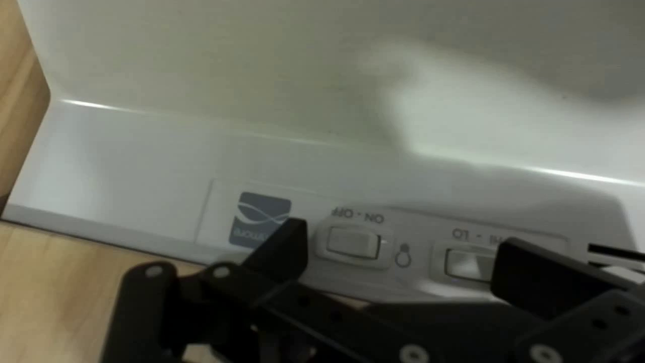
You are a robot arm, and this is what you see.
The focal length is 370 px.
depth at pixel (161, 307):
9.0 centimeters
viewer distance to pixel (554, 67):
11.3 centimeters
excess range of pixel (302, 144) relative to pixel (514, 289):
3.3 centimeters
farther of pixel (348, 106) and pixel (138, 163):
Pixel (138, 163)
distance from camera to pixel (606, 147):
13.0 centimeters
3D dist pixel (606, 147) to pixel (554, 67):
4.1 centimeters
3D distance between pixel (514, 289) and pixel (348, 106):
8.8 centimeters
